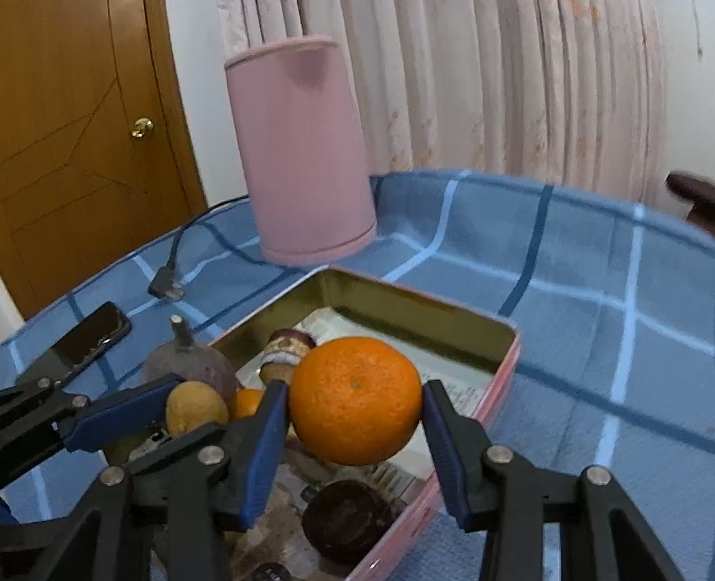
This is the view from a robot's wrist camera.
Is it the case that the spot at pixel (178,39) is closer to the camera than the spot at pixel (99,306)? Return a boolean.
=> false
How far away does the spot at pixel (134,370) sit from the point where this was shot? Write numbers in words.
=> two hundred thirty-nine millimetres
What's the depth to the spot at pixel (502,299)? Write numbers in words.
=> two hundred sixty-eight millimetres
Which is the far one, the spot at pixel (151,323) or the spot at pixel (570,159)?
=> the spot at pixel (570,159)
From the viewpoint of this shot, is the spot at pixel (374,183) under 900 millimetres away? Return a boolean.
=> true
